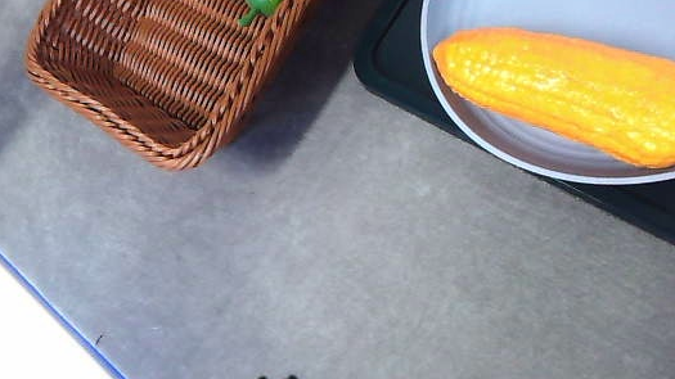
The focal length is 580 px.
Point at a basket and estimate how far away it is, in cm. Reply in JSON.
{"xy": [140, 44], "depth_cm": 44.9}
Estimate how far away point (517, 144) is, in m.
0.310
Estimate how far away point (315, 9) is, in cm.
39.9
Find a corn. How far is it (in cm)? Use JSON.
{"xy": [603, 95], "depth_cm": 26.4}
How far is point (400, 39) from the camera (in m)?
0.364
